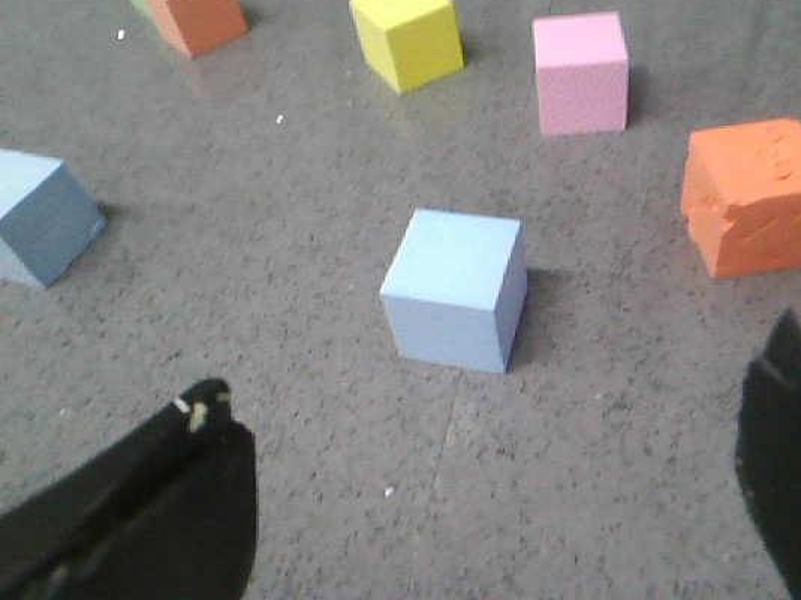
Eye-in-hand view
Name the side of the rough block located at 580,50 where the smooth blue block located at 51,219 isn't, left or right. right
Is the statement 'the rough block located at 580,50 is to the left of the gripper, as the camera sees it' false or true? false
If the robot collected items in top-down order as shown in the photo, which of the smooth blue block located at 51,219 or the rough block located at 580,50 would be collected later? the smooth blue block
